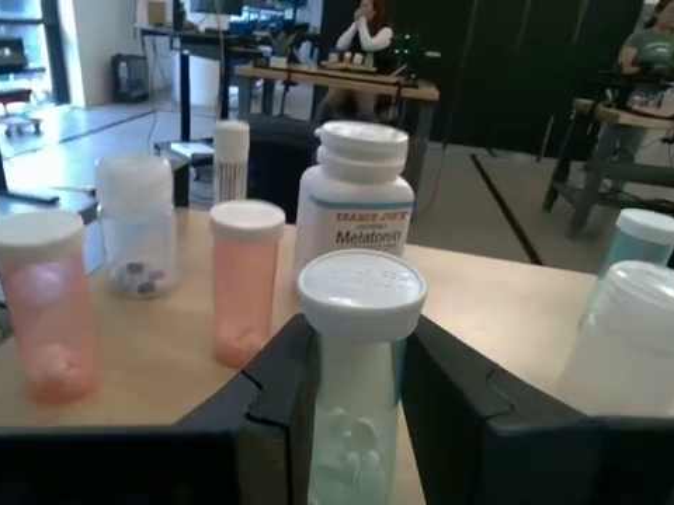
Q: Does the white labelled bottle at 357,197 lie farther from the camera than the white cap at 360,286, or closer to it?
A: farther
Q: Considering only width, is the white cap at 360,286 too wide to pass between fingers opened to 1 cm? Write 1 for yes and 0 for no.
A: 1
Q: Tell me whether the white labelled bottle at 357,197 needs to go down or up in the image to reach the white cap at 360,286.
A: down
